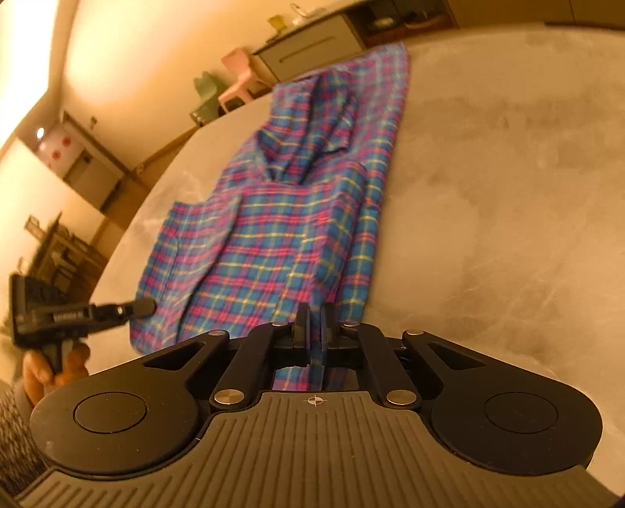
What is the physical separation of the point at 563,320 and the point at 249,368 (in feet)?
0.494

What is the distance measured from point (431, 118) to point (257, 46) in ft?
7.148

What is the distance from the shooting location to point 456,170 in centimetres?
19.7

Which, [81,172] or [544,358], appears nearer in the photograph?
[544,358]

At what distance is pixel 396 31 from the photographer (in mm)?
1140

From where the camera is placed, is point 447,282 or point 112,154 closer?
point 447,282

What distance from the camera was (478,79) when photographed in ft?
0.770

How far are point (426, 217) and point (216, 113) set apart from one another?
2609 mm

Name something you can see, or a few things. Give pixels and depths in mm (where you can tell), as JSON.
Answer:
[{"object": "plaid shirt", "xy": [297, 203]}, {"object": "pale grey table", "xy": [488, 195], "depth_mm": 171}]

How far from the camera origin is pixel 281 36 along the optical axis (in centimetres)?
132.0

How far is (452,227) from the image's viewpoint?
0.177m

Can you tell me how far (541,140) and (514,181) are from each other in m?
0.052

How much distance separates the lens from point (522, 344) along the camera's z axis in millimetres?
118

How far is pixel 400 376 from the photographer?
6.6cm

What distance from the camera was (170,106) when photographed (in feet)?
8.522

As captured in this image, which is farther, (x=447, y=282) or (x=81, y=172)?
(x=81, y=172)

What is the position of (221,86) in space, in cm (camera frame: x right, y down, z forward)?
(-87.3, -150.3, 218.6)

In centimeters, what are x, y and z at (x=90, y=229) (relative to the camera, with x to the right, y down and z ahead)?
(-362.7, -41.9, 357.8)
